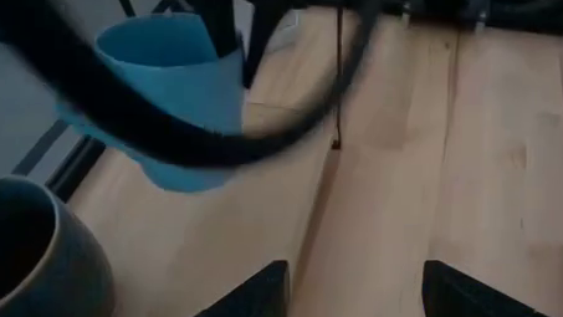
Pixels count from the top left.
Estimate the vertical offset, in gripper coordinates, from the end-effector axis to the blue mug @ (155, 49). Go 6.7 centimeters up.
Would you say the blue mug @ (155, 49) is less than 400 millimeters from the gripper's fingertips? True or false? true
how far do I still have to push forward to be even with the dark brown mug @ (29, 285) Around 9.0 centimeters forward.
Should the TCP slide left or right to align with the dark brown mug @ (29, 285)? Left, no doubt.
